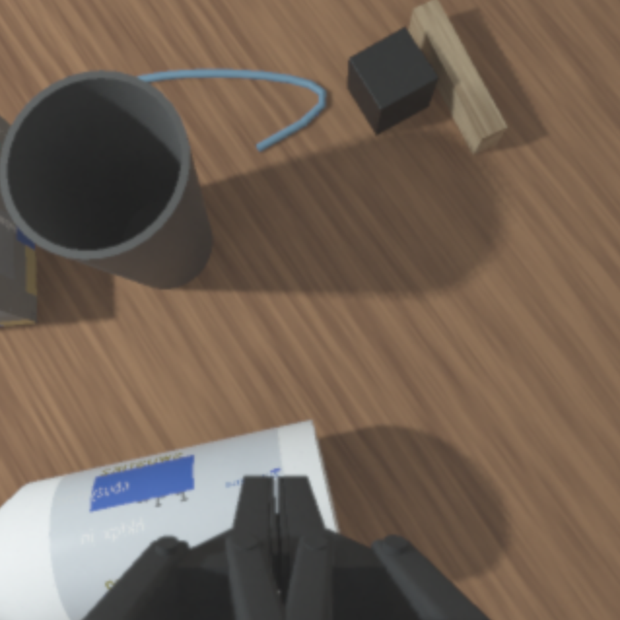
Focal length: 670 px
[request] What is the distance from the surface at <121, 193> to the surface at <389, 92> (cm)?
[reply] 13.7 cm
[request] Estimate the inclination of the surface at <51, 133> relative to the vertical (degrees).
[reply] 6°
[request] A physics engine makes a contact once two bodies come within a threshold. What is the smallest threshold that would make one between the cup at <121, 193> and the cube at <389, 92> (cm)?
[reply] 9.4 cm
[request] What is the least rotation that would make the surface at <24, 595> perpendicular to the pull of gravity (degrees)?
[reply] 16°
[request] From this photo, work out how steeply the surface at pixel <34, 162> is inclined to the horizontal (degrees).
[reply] 84°
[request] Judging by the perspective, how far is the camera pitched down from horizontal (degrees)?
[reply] 81°
